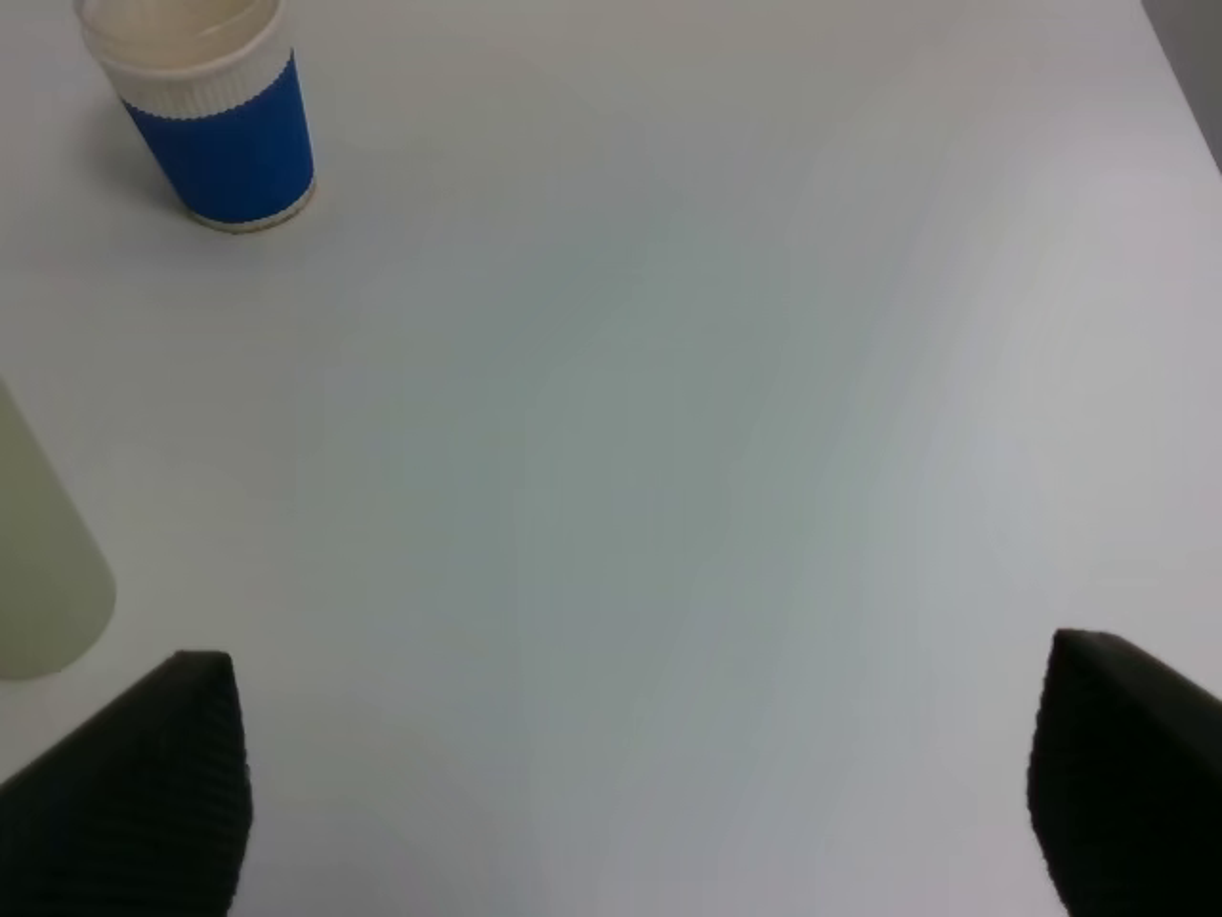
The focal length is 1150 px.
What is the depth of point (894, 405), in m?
0.428
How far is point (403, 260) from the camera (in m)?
0.479
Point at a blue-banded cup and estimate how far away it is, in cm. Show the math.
Location: (207, 115)
Endpoints: (132, 121), (301, 90)
Apparent span = sqrt((301 - 132)^2 + (121 - 90)^2) = 172 px
Real span ≈ 6.4 cm
Depth = focal length * real span / apparent span = 1150 * 6.4 / 172 = 42.8 cm
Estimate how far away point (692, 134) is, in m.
0.522
